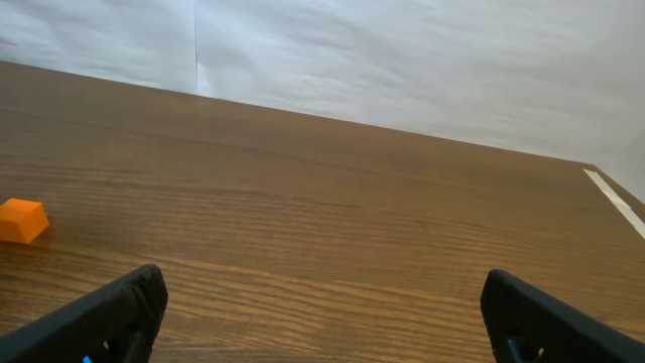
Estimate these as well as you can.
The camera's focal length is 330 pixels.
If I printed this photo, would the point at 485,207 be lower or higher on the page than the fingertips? In the photo, the point at 485,207 appears higher than the fingertips.
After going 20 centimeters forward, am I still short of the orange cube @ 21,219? no
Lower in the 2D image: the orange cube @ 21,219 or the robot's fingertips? The robot's fingertips are lower in the 2D image.
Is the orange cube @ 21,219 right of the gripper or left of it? Left, as far as I can tell.
